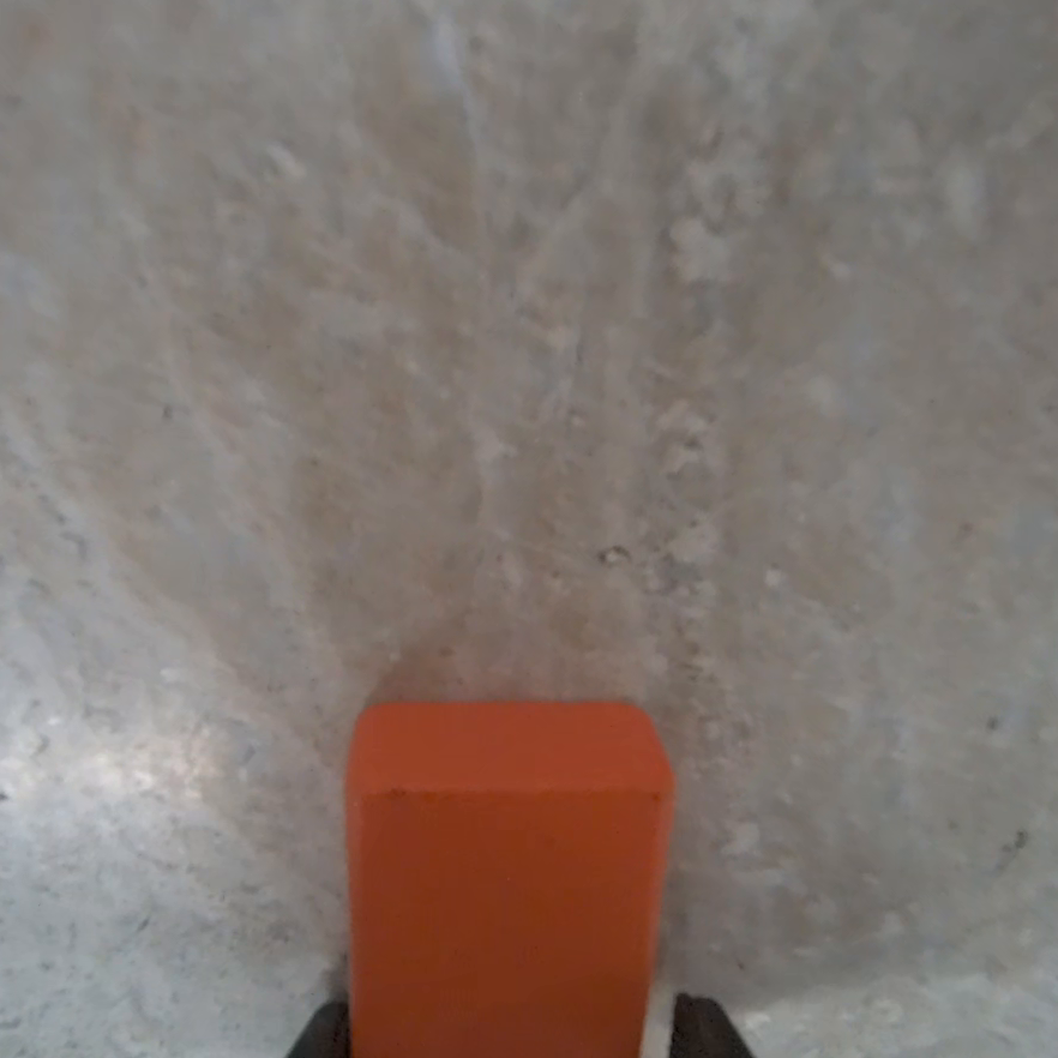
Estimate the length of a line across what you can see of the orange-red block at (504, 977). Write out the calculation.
Actual size ≈ 2.9 cm
Endpoints: (352, 977), (650, 977)
Apparent size = 650 - 352 = 298 px
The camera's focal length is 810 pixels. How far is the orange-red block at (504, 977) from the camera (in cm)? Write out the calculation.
Depth = focal length · actual size / apparent size = 810 · 2.9 / 298 = 7.9 cm
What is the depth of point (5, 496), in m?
0.07
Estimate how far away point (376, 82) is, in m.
0.07
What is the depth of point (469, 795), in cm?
7.1
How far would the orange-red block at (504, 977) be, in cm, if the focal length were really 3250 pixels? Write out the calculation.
Depth = focal length · actual size / apparent size = 3250 · 2.9 / 298 = 31.6 cm
